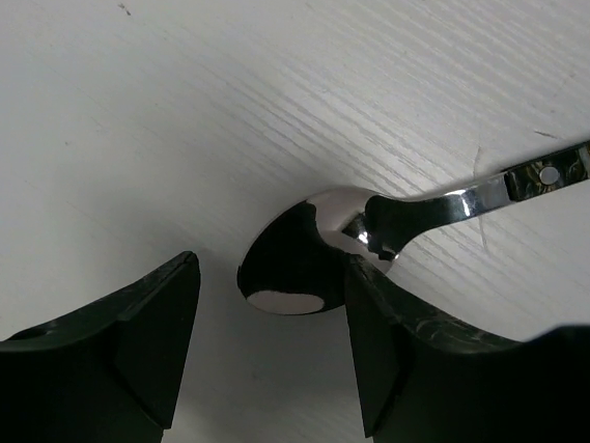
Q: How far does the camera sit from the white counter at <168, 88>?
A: 15.3 cm
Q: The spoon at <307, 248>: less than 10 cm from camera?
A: No
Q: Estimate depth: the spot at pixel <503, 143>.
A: 14.6 cm
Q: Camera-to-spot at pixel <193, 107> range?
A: 15.3 cm
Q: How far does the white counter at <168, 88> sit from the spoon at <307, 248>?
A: 8.0 cm
